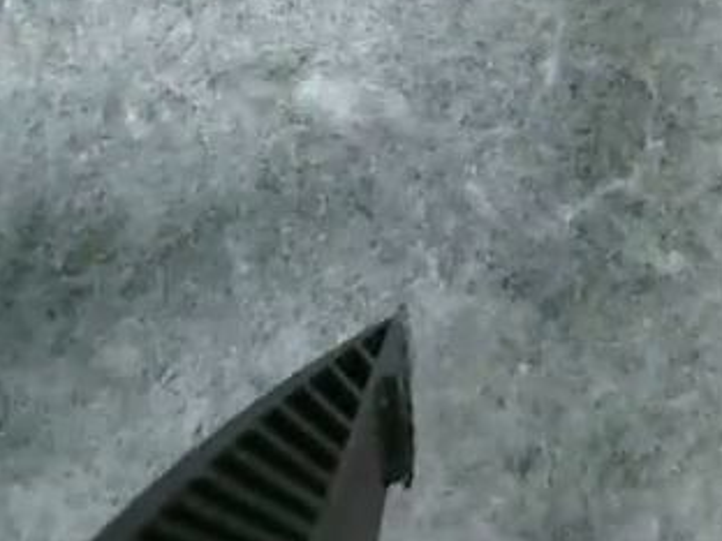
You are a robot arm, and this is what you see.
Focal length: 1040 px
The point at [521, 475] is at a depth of 18.9 cm.
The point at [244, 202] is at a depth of 19.1 cm.
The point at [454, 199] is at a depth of 19.9 cm.
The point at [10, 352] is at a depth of 17.8 cm.
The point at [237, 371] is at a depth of 18.4 cm.
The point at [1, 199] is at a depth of 18.4 cm.
